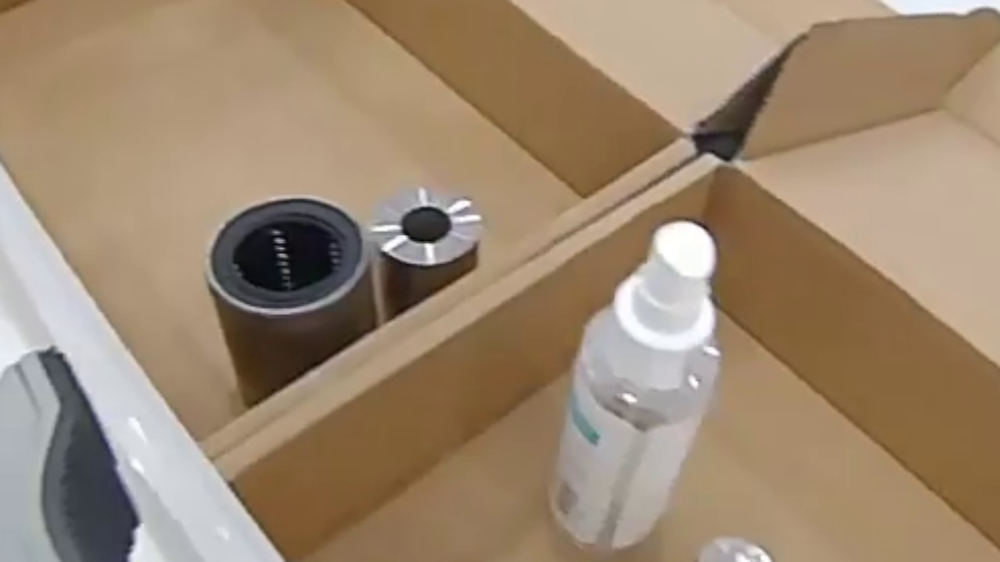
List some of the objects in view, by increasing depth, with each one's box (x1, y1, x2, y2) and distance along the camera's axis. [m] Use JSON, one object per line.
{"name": "clear spray bottle", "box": [552, 221, 720, 552], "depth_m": 0.257}
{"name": "black metal cylinder", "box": [207, 199, 379, 404], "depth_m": 0.325}
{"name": "silver metal cylinder", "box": [367, 185, 483, 321], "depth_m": 0.342}

